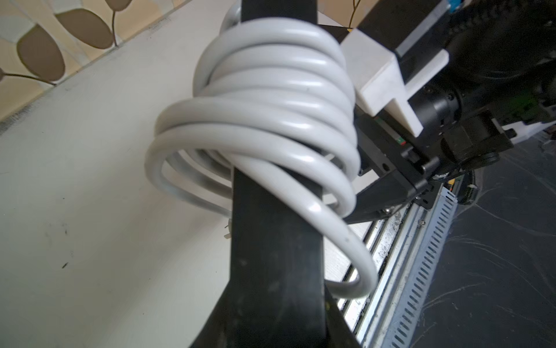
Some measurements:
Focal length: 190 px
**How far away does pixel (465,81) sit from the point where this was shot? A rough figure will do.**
153 mm

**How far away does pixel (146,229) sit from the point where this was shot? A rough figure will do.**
346 mm

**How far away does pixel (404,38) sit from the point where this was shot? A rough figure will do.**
91 mm

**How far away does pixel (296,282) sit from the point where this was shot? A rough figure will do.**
65 mm

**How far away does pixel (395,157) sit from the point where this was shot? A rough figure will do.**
150 mm

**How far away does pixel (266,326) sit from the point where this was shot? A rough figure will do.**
64 mm

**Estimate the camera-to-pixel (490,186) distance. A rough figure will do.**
435 mm

